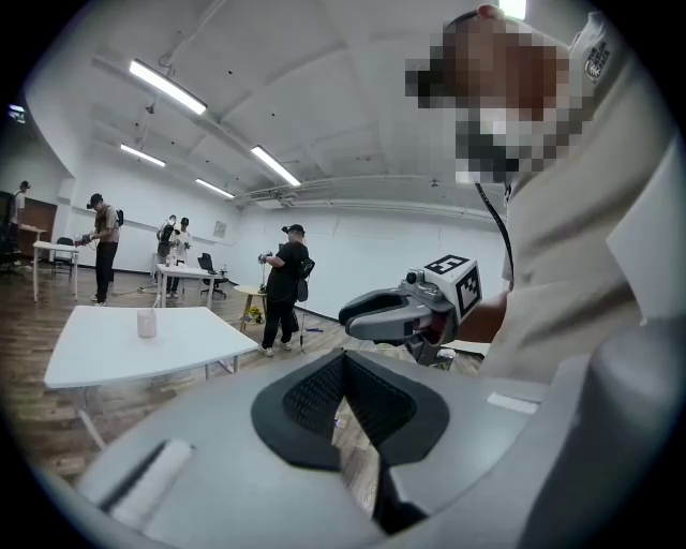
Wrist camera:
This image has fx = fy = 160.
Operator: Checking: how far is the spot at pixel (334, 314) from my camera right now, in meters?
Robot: 3.700
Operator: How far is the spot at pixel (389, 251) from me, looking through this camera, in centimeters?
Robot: 339.5
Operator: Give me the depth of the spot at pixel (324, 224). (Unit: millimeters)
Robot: 4009
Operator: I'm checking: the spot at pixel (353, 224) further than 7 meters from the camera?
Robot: No.
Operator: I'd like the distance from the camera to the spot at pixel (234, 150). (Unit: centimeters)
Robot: 245.5
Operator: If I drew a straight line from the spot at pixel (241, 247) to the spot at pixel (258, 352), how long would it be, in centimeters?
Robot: 458.0
